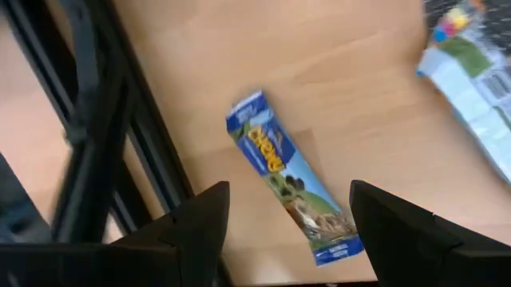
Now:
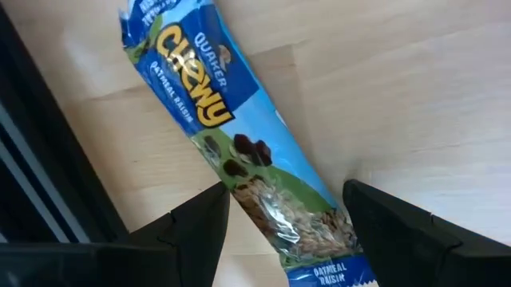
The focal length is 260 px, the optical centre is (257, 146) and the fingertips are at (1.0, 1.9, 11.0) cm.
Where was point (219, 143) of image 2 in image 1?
[278, 180]
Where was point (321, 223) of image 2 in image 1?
[332, 219]
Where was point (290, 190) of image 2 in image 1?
[314, 202]
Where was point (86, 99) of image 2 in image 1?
[197, 156]
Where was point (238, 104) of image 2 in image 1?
[287, 160]
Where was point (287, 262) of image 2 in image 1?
[314, 246]
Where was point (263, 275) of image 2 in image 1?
[296, 256]
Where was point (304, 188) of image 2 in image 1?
[322, 201]
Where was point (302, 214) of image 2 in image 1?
[321, 214]
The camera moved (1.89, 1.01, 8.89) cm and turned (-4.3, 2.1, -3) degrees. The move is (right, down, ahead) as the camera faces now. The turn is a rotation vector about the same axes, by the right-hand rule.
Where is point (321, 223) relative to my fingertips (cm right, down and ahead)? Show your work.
Match in image 1: (332, 219)
Lens distortion: small
Corrected for the turn = (332, 219) rotated by (4.3, -2.1, 3) degrees = (317, 201)
Parallax in y = 201 - 223 = -22 px
Pixels from centre = 201 - 146 = 55 px
Depth = (focal length · move down - pixels from centre · move ahead) / parallax = (260 · 1.01 - 55 · 8.89) / (-22) = (262.6 - 488.95) / (-22) = -226.35 / (-22) = 10.3 cm
Right of the camera = (x - centre x) · depth / focal length = (321 - 257) · 10.3 / 260 = 2.5 cm
Down from the camera = (y - centre y) · depth / focal length = (223 - 146) · 10.3 / 260 = 3.1 cm
From the fingertips = (right, down, depth) - fingertips = (2.5, 3.1, 10.3) - (1.0, 1.9, 11.0) = (1.5, 1.2, -0.7) cm
Between the fingers? yes
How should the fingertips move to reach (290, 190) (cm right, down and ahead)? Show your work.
Match in image 1: (314, 202)
Lens distortion: small, but there's too little parallax to triangulate reliably
Depth by eye ≈ 9.9 cm
Right of the camera = (x - centre x) · depth / focal length = (290 - 257) · 9.9 / 260 = 1.3 cm
Down from the camera = (y - centre y) · depth / focal length = (190 - 146) · 9.9 / 260 = 1.7 cm
From the fingertips = (right, down, depth) - fingertips = (1.3, 1.7, 9.9) - (1.0, 1.9, 11.0) = (0.3, -0.2, -1.1) cm
Between the fingers? yes
